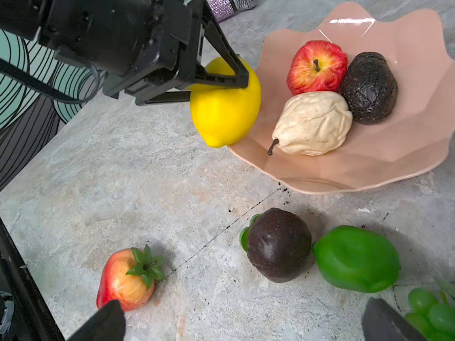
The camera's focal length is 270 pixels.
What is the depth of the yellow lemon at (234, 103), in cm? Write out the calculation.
True span: about 7.1 cm
Edges: (193, 123), (260, 91)
Span in the image = sqrt((260 - 193)^2 + (123 - 91)^2) = 74 px
Depth = focal length * true span / span in the image = 270 * 7.1 / 74 = 25.9 cm
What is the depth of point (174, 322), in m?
0.281
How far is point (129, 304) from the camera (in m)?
0.274
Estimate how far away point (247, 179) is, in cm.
34.4
